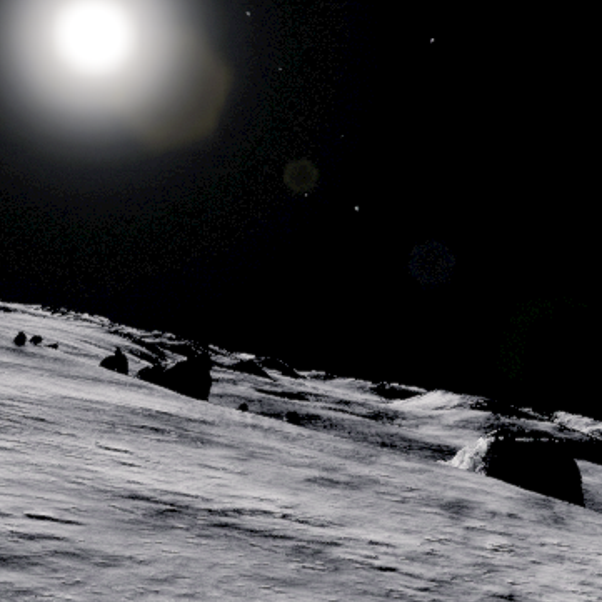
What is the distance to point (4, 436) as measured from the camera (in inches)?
987

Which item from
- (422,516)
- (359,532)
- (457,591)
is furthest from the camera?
(422,516)

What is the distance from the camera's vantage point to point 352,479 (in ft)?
115

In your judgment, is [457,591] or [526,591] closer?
[457,591]

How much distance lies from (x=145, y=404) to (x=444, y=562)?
3461cm

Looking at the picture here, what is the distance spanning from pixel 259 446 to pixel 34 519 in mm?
25969

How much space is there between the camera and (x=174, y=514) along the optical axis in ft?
60.3

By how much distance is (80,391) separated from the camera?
4794 centimetres

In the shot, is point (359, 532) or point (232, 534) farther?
point (359, 532)

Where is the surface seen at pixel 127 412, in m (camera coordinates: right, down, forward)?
(-11.97, 7.57, 41.49)

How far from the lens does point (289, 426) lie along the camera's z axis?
5843 centimetres

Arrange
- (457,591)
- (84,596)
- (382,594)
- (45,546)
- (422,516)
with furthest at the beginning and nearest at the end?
(422,516) > (457,591) > (382,594) > (45,546) > (84,596)

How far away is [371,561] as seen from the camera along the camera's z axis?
17989 mm

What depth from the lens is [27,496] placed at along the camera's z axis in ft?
55.5

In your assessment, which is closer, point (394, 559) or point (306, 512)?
point (394, 559)

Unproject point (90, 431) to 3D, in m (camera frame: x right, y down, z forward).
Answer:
(-10.76, 6.53, 31.04)

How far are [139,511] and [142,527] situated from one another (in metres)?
1.67

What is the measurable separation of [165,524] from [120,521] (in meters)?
1.30

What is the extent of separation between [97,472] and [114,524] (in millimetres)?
6435

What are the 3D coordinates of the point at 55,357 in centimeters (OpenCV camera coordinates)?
(-3025, 645, 7328)

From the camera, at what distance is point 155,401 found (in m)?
53.9

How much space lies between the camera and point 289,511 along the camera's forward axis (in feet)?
74.1

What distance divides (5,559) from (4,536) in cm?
141
